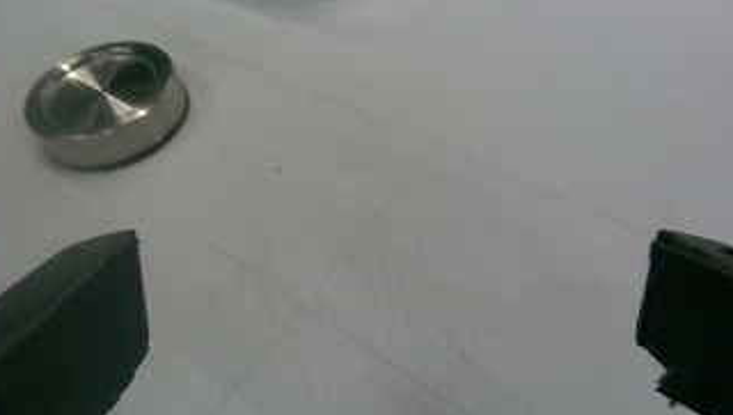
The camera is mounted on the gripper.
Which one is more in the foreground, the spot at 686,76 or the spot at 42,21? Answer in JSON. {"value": "spot at 686,76"}
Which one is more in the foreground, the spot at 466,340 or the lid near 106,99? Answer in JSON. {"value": "spot at 466,340"}
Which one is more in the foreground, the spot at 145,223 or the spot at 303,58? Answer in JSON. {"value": "spot at 145,223"}
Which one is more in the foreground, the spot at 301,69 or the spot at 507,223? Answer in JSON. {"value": "spot at 507,223"}
